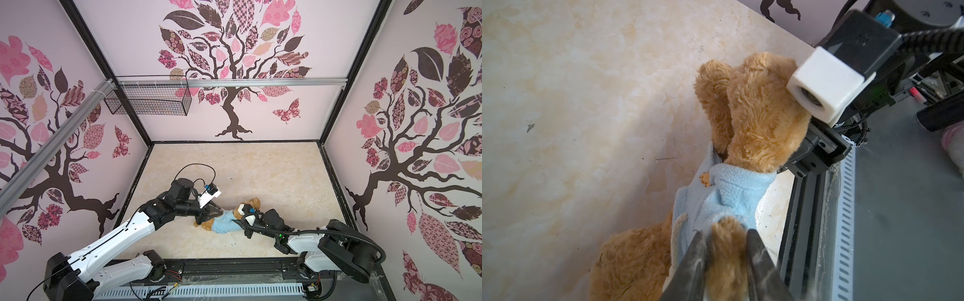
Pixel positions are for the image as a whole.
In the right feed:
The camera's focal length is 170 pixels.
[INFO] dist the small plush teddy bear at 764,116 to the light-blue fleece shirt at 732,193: 5.5 cm
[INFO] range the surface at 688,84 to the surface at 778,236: 31.2 cm
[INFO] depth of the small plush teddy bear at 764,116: 11.7 cm
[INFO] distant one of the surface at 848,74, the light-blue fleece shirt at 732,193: the light-blue fleece shirt at 732,193
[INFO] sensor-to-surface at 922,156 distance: 45.8 cm
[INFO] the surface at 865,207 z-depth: 34.8 cm
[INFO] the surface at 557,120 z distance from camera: 26.2 cm
